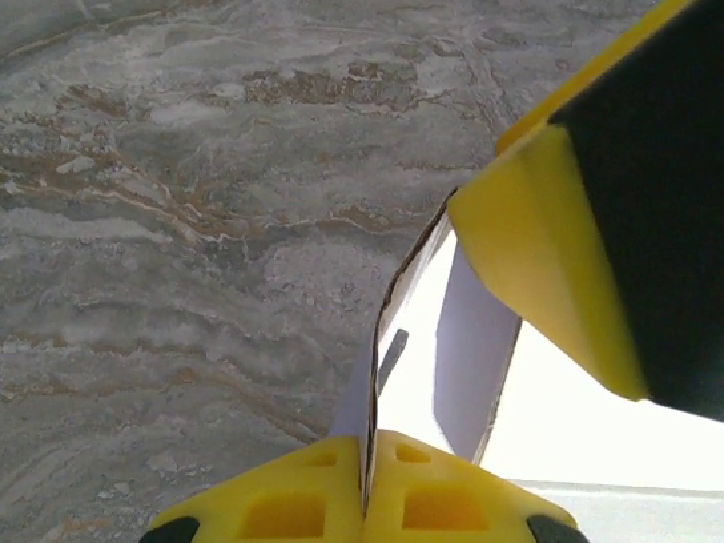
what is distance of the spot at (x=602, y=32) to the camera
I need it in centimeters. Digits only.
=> 45.4
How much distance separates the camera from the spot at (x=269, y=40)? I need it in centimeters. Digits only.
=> 32.1
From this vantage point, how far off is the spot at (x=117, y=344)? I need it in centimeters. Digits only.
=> 21.0
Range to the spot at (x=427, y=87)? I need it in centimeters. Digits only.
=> 34.7
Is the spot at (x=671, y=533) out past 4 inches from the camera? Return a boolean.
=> True
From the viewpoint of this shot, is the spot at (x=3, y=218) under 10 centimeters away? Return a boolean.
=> False
